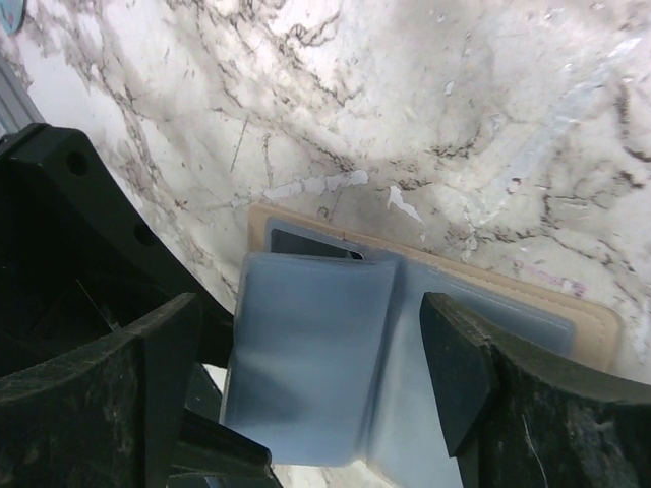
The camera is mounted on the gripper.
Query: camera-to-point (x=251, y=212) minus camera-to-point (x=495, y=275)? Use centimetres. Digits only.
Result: 8.0
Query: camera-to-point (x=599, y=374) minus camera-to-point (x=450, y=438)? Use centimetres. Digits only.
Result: -4.1
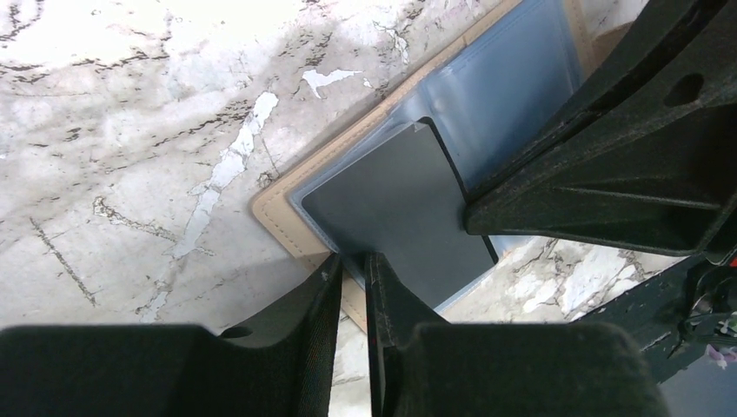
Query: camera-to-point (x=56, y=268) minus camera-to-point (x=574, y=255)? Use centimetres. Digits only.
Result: -11.0
